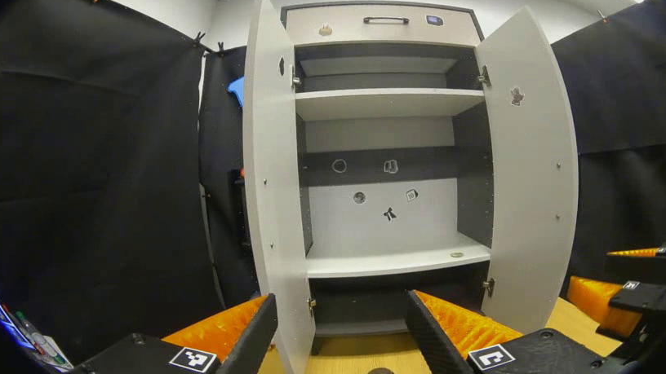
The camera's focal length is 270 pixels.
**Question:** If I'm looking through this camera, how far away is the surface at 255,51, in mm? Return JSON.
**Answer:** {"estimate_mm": 298}

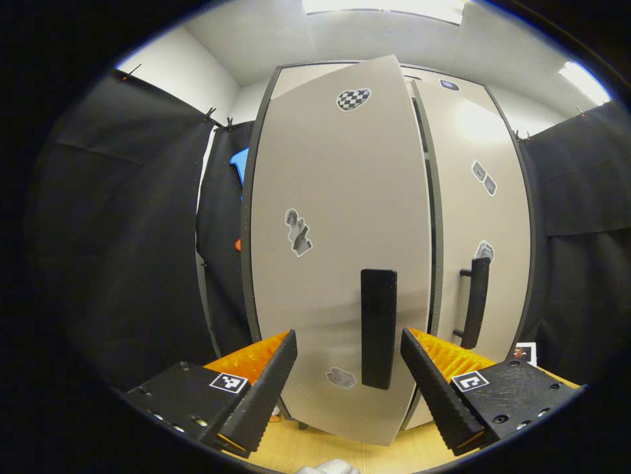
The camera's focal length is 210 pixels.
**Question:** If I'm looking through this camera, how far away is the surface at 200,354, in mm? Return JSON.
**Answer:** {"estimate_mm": 744}

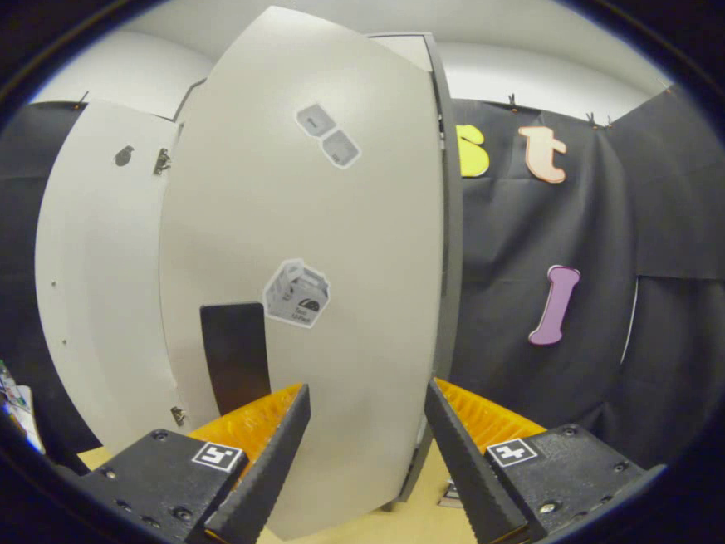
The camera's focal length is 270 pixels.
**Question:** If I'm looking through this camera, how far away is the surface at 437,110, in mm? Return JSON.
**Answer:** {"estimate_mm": 260}

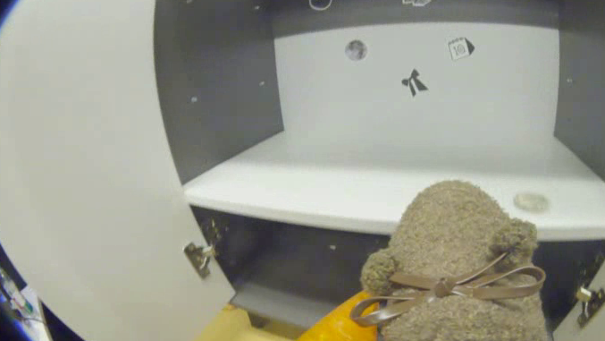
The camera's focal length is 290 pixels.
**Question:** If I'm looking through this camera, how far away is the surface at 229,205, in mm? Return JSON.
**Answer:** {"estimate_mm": 298}

